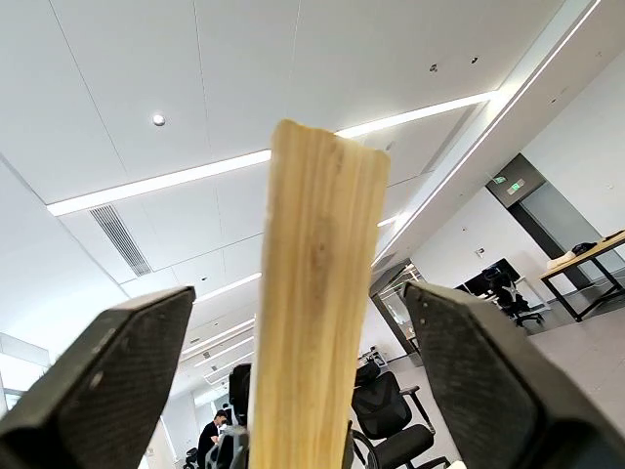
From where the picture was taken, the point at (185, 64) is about 1.424 m away.
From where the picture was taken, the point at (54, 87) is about 1.277 m away.
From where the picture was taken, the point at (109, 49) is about 1.248 m away.
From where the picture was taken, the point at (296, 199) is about 0.099 m away.
